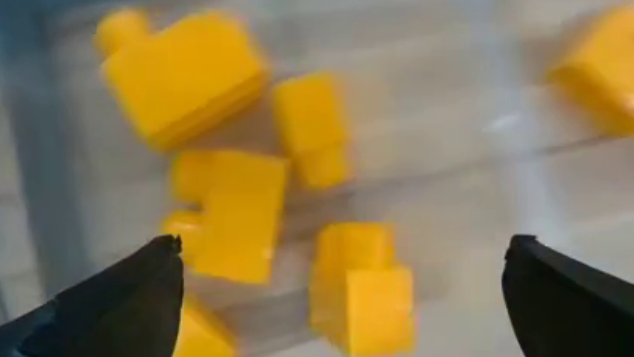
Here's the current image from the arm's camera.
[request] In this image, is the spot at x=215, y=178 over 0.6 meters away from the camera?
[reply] No.
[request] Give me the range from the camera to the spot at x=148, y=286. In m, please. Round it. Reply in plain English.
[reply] In camera coordinates, the spot at x=148, y=286 has a depth of 0.08 meters.
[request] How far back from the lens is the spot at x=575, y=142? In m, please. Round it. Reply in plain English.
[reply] The distance between the lens and the spot at x=575, y=142 is 0.31 meters.
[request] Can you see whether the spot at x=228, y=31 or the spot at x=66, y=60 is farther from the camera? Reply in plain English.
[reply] Depth comparison of the spot at x=228, y=31 and the spot at x=66, y=60: the farther is the spot at x=66, y=60.
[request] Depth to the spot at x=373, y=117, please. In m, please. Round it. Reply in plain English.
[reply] The camera sees the spot at x=373, y=117 at a depth of 0.30 meters.
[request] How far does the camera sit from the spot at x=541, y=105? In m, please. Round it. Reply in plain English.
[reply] The estimated depth of the spot at x=541, y=105 from the camera is 0.31 meters.
